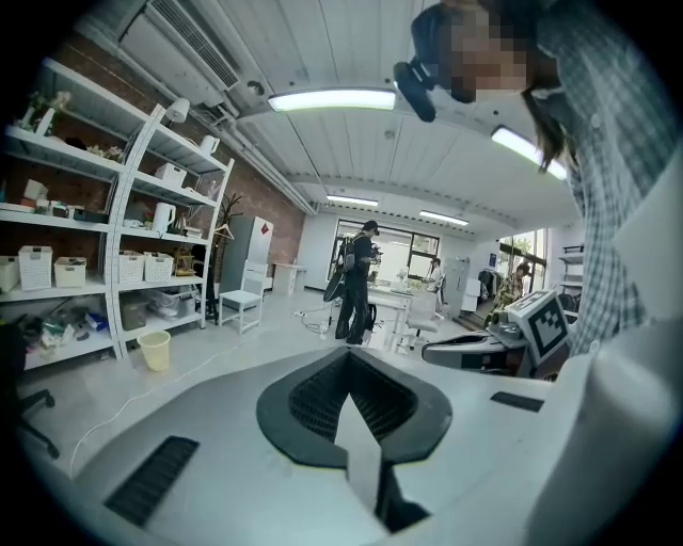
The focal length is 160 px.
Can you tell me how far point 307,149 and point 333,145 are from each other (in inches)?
20.06

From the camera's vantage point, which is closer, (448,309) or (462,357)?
(462,357)

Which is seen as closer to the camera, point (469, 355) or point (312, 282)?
point (469, 355)

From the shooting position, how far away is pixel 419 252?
4582mm

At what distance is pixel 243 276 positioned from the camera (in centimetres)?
202.7

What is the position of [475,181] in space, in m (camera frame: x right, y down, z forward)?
(2.269, -1.559, 2.142)

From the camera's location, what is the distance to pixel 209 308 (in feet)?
6.011

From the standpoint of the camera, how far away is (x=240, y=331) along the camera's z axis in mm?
1649

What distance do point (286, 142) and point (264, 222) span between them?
4.736ft

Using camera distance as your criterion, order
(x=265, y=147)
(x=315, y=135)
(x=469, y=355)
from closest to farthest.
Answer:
(x=469, y=355), (x=315, y=135), (x=265, y=147)

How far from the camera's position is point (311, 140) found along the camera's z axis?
213.8cm

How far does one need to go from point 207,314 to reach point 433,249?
18.003 feet

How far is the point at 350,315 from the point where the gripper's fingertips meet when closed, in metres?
2.152

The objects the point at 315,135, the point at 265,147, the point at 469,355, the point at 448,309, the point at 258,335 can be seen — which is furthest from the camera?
the point at 448,309

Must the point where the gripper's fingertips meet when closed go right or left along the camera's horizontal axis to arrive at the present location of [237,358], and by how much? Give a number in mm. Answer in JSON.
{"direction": "left", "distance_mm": 1023}

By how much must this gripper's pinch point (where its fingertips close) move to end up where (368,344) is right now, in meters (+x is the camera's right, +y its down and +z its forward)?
(0.322, 0.996, 2.032)

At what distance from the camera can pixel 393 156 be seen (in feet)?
7.234

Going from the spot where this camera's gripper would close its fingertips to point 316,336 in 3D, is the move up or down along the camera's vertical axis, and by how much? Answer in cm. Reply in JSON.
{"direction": "down", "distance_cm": 86.6}

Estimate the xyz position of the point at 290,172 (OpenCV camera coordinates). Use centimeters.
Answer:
(-125.4, -227.8, 326.8)

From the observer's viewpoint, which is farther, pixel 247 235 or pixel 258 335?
pixel 247 235

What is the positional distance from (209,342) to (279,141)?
309.6cm

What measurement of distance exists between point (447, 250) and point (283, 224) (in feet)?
16.079

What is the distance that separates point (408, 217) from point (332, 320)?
12.391 ft

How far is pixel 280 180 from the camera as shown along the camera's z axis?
296.1cm

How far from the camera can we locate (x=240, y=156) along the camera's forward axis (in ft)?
6.856

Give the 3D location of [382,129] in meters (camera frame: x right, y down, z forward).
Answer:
(0.495, -1.886, 1.708)

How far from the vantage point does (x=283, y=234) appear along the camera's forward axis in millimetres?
4183
